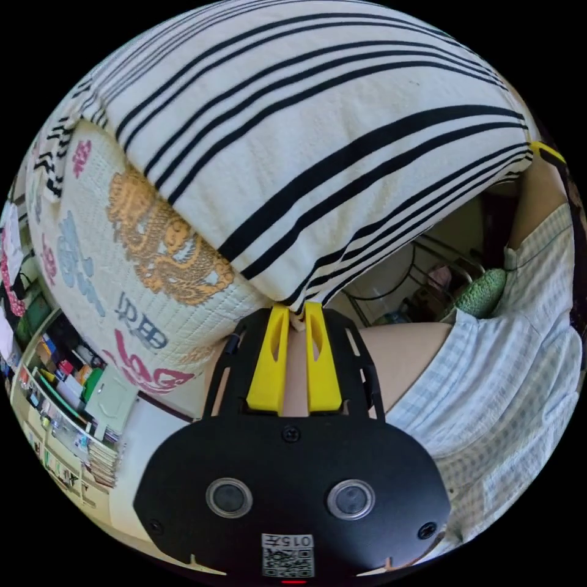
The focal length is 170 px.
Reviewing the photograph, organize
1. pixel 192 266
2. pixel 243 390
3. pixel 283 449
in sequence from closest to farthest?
1. pixel 283 449
2. pixel 243 390
3. pixel 192 266

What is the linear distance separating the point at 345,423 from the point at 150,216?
21.5cm

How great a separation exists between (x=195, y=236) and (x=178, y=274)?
45 mm

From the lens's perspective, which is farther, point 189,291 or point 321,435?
point 189,291

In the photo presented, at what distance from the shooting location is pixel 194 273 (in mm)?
151

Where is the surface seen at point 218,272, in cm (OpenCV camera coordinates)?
(-7.4, -2.6, 15.3)

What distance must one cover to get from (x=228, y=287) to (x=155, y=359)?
21.4cm

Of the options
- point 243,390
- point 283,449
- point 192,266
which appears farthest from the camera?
point 192,266

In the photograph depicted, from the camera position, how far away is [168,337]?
19.3cm

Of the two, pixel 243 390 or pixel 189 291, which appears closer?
pixel 243 390

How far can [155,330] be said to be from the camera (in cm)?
18.5

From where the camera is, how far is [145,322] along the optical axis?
0.18 meters

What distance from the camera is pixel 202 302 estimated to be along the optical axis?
0.17 metres

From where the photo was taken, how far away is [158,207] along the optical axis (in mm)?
117

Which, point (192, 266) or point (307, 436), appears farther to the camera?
point (192, 266)

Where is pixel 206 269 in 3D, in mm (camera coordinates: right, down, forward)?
(-86, -29, 151)

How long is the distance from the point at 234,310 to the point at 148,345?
17.1cm

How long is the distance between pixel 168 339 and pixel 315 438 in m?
0.24

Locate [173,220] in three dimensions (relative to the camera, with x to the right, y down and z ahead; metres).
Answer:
(-0.114, -0.074, 0.125)

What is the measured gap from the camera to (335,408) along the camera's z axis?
2.34 inches

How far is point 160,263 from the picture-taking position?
0.472ft

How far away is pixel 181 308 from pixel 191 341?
0.06 meters

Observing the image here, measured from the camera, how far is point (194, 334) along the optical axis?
0.20m
